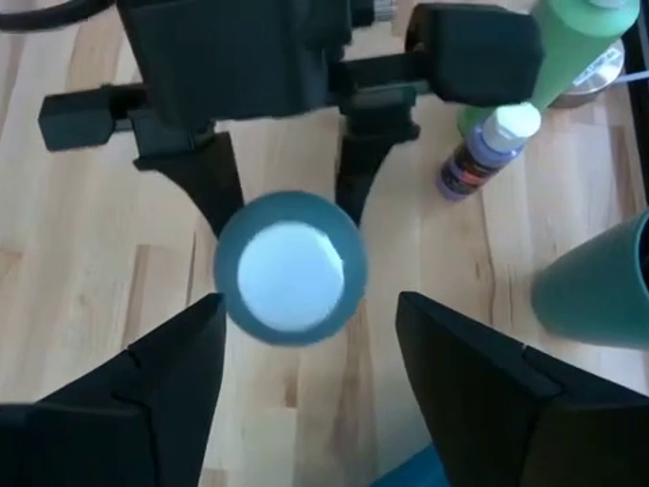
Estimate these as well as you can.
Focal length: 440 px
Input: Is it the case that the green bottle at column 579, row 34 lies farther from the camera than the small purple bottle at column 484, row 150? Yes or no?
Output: no
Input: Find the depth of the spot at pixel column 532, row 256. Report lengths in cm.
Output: 35.9 centimeters
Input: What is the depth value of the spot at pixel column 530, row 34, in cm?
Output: 15.0 centimeters
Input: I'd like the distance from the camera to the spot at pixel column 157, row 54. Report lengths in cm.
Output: 10.6 centimeters
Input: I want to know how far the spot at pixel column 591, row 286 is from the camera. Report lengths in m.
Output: 0.270 meters
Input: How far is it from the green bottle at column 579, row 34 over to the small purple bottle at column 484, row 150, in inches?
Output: 3.0 inches
